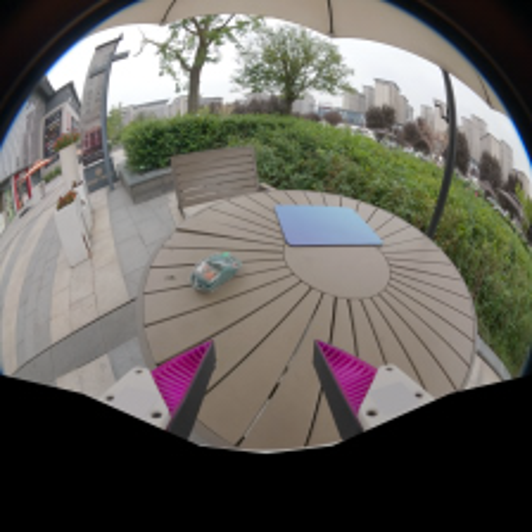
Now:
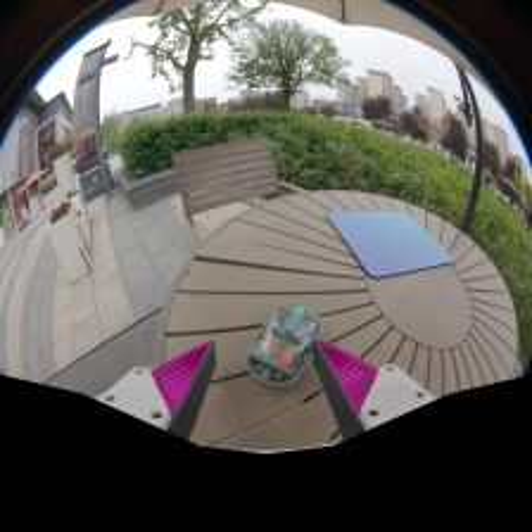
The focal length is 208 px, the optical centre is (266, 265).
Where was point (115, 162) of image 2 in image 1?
[118, 156]
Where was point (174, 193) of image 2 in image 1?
[171, 190]
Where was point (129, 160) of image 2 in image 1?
[132, 155]
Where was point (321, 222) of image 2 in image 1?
[268, 211]
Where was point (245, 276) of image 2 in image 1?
[204, 240]
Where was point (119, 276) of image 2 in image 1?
[117, 261]
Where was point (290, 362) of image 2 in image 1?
[212, 277]
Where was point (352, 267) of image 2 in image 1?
[277, 238]
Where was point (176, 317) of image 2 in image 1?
[158, 260]
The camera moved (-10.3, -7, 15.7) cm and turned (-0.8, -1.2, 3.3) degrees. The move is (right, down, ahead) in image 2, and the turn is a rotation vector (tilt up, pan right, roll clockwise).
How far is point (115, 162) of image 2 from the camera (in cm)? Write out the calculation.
In image 1: (118, 156)
Lens distortion: too large to triangulate
Depth ~ 398.3 cm
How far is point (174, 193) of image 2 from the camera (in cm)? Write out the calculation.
In image 1: (171, 190)
Lens distortion: too large to triangulate
Depth ~ 269.6 cm
